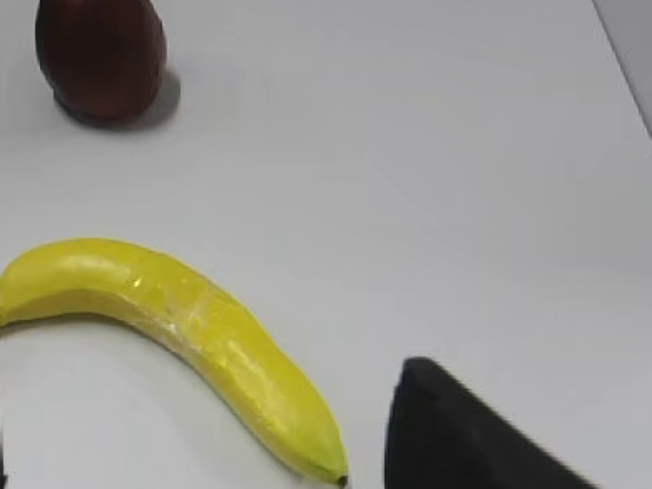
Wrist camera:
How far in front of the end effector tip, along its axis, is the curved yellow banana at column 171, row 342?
21.0 cm
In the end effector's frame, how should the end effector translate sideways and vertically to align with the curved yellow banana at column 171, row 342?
left: 0.9 cm; down: 10.6 cm
